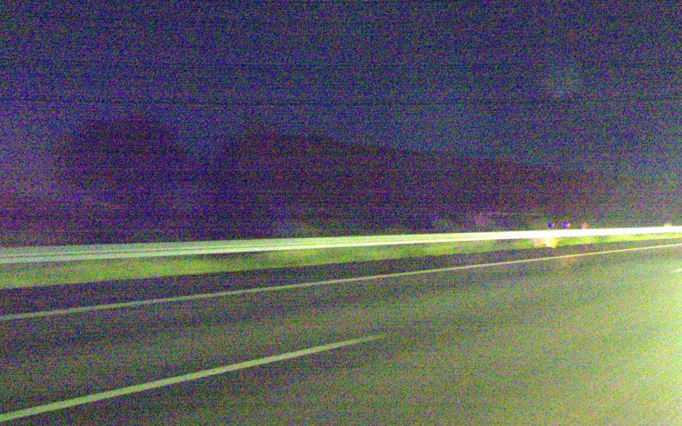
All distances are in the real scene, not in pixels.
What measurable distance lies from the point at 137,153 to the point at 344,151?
25311mm

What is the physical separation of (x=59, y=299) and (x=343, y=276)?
18.7ft

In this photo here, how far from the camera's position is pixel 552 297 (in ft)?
29.5

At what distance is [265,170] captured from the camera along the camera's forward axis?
20.7 meters

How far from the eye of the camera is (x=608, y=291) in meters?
9.71

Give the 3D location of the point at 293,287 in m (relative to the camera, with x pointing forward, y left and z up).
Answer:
(9.84, 0.92, -1.39)

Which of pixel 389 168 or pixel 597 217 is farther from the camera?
pixel 597 217

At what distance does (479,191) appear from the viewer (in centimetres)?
3002

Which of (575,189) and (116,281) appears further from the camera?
(575,189)

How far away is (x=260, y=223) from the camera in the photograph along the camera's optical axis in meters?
19.7

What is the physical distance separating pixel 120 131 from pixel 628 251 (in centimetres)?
3710

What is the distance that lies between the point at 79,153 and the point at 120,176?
3.35 m

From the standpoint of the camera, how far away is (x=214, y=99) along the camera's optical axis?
19755 mm

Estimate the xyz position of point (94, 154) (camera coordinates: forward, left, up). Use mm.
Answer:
(39386, 19096, 4405)

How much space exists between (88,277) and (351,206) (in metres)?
14.2

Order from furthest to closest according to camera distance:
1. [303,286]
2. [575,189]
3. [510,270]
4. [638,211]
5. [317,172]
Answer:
[638,211] > [575,189] > [317,172] > [510,270] > [303,286]

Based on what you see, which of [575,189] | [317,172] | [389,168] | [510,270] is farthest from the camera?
[575,189]

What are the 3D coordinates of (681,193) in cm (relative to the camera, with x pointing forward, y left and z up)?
(5235, -3485, 188)

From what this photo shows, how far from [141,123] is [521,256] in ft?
118

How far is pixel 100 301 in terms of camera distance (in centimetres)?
833

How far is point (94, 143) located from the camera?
40.3 metres

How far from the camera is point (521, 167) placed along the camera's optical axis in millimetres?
32970

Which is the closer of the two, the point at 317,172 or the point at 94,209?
the point at 317,172
